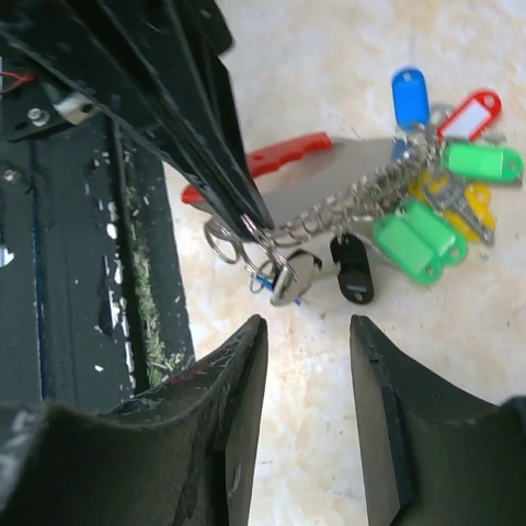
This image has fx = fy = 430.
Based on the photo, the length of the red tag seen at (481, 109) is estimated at 3.9 centimeters.
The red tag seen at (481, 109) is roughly 2.2 centimeters across.
